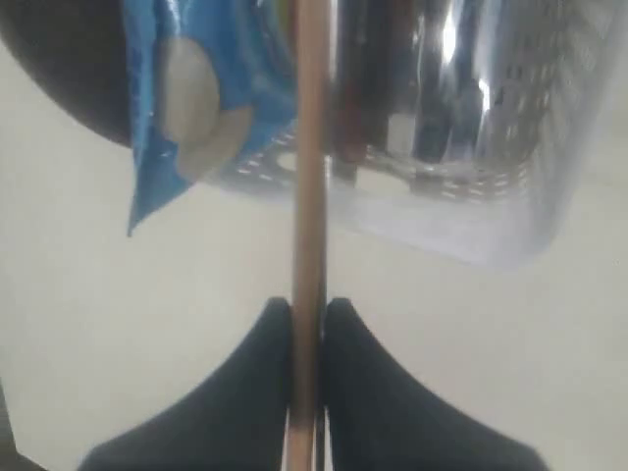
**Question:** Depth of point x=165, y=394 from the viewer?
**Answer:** 0.430 meters

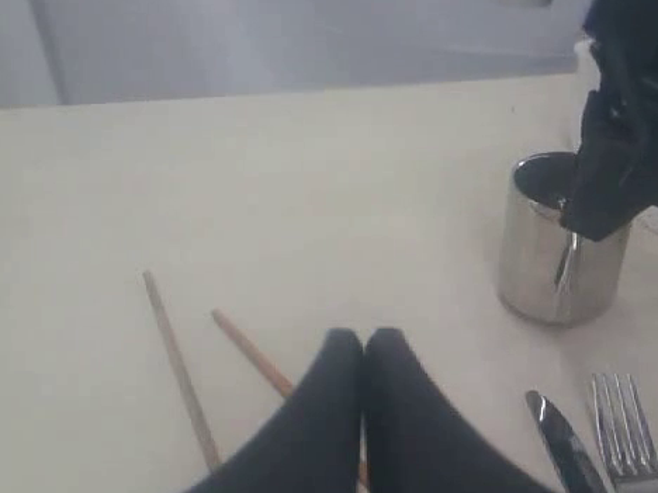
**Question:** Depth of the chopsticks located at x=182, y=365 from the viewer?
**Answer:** 0.381 meters

